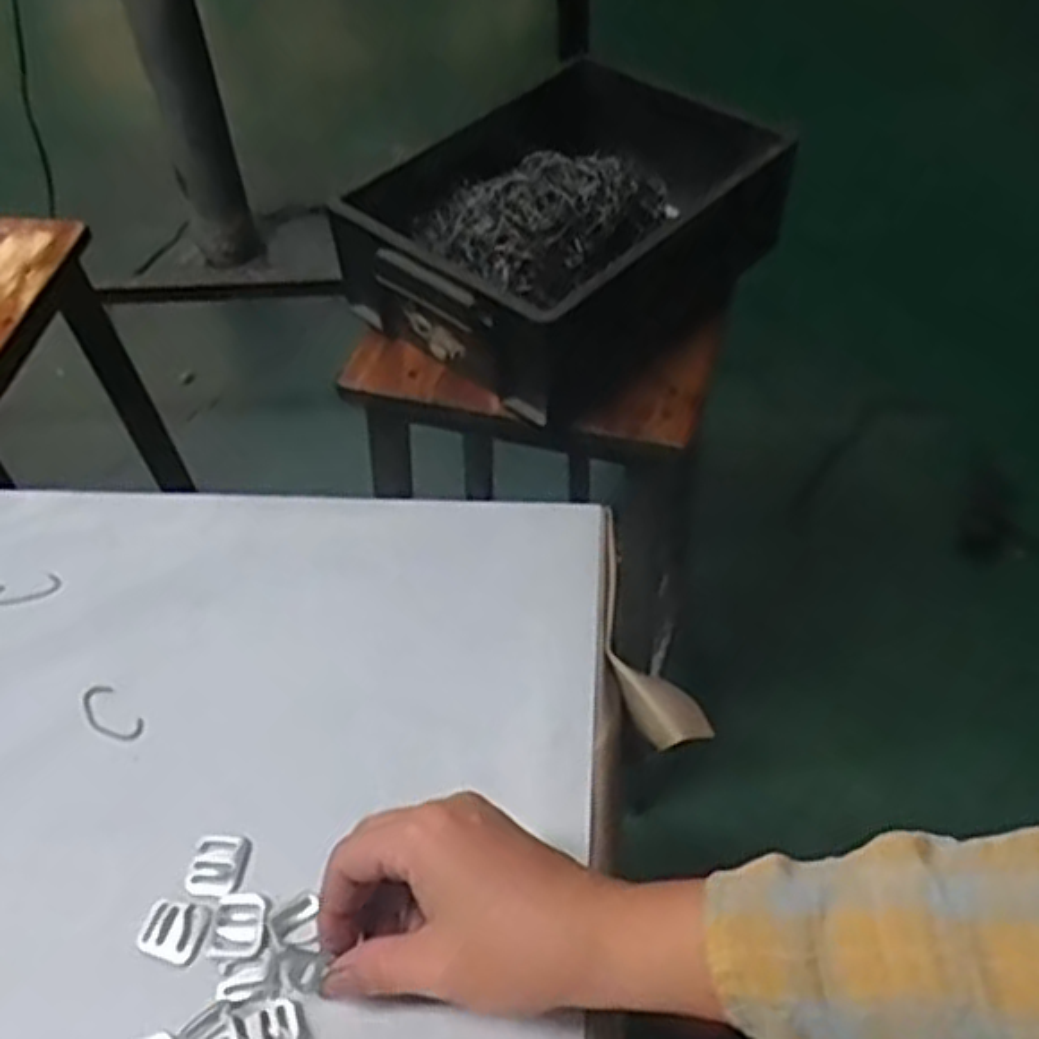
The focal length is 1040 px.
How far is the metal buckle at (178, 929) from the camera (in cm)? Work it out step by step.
Edge pixels: (192, 901), (167, 964)
Actual size ≈ 2.8 cm
Apparent size = √((192 - 167)² + (964 - 901)²) = 68 px
Depth = focal length · actual size / apparent size = 1040 · 2.8 / 68 = 42.8 cm
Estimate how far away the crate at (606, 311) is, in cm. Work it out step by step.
Edge pixels: (347, 297), (794, 140)
Actual size ≈ 41.2 cm
Apparent size = √((794 - 347)² + (297 - 140)²) = 474 px
Depth = focal length · actual size / apparent size = 1040 · 41.2 / 474 = 90.4 cm
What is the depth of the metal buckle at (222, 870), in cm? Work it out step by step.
Edge pixels: (188, 867), (246, 867)
Actual size ≈ 2.5 cm
Apparent size = 246 - 188 = 58 px
Depth = focal length · actual size / apparent size = 1040 · 2.5 / 58 = 44.8 cm
